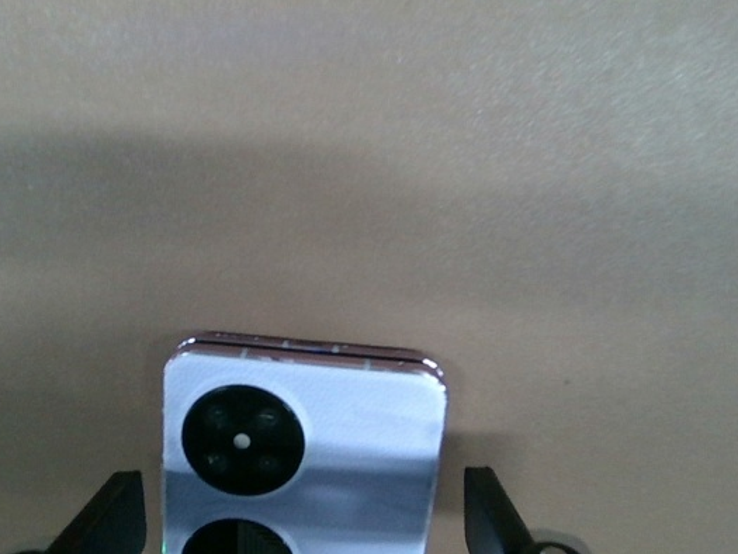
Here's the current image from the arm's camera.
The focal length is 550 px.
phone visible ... YES.
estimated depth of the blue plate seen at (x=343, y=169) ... Not in frame.
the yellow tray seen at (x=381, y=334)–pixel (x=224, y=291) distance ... Not in the image.
